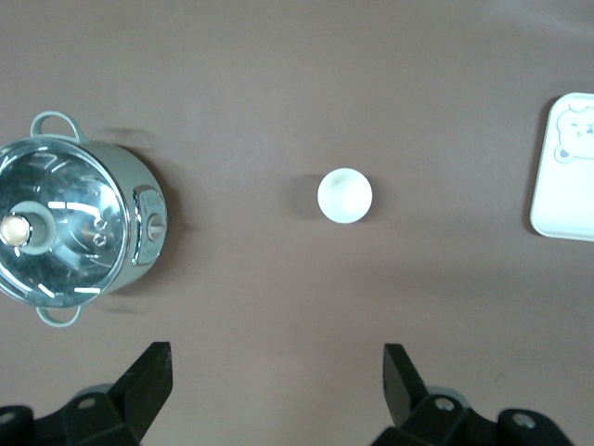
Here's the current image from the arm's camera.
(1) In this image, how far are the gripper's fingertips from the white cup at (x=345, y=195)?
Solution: ~15.4 inches
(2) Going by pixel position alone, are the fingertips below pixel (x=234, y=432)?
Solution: no
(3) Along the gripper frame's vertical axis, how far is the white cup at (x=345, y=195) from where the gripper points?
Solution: up 3.0 inches
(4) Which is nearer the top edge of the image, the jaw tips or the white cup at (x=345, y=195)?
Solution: the white cup at (x=345, y=195)
